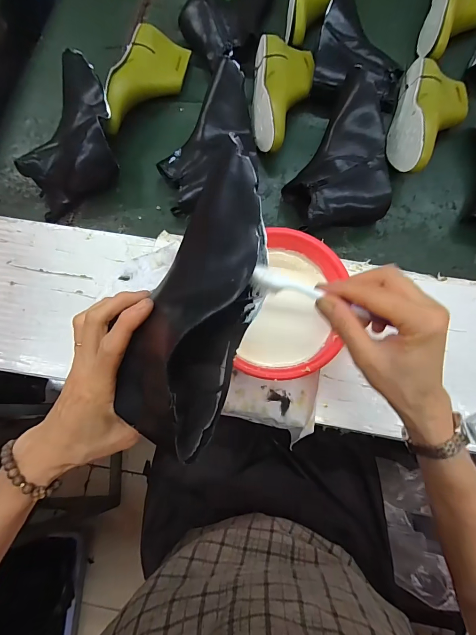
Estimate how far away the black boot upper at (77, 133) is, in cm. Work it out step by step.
Edges: (68, 49), (47, 221)
Physical size ≈ 29.6 cm
Apparent size = √((68 − 47)² + (221 − 49)²) = 173 px
Focal length ≈ 330 px
Depth = focal length × physical size ÷ apparent size = 330 × 29.6 ÷ 173 = 56.5 cm
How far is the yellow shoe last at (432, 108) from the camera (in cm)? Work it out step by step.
Edges: (462, 82), (395, 170)
Physical size ≈ 18.4 cm
Apparent size = √((462 − 395)² + (170 − 82)²) = 111 px
Depth = focal length × physical size ÷ apparent size = 330 × 18.4 ÷ 111 = 54.7 cm
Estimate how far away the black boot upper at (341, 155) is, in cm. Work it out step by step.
Edges: (378, 95), (302, 226)
Physical size ≈ 24.6 cm
Apparent size = √((378 − 302)² + (226 − 95)²) = 151 px
Depth = focal length × physical size ÷ apparent size = 330 × 24.6 ÷ 151 = 53.8 cm
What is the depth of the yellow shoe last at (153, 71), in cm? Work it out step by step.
Edges: (169, 38), (110, 135)
Physical size ≈ 20.5 cm
Apparent size = √((169 − 110)² + (135 − 38)²) = 114 px
Depth = focal length × physical size ÷ apparent size = 330 × 20.5 ÷ 114 = 59.3 cm
